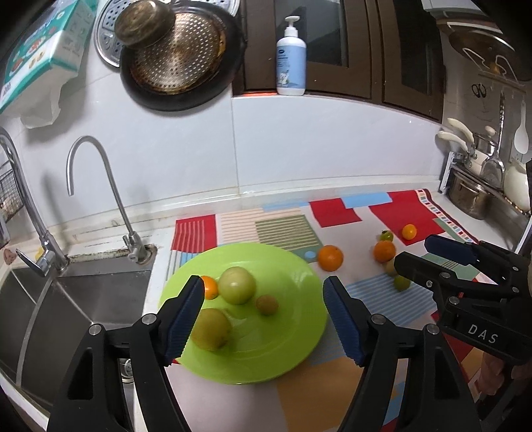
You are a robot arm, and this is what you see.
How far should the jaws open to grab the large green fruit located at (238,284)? roughly 4.8 cm
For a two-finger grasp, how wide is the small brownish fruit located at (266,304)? roughly 2.8 cm
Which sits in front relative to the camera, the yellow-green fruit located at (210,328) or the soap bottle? the yellow-green fruit
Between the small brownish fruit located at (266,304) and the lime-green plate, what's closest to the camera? the lime-green plate
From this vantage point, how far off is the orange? roughly 28.7 cm
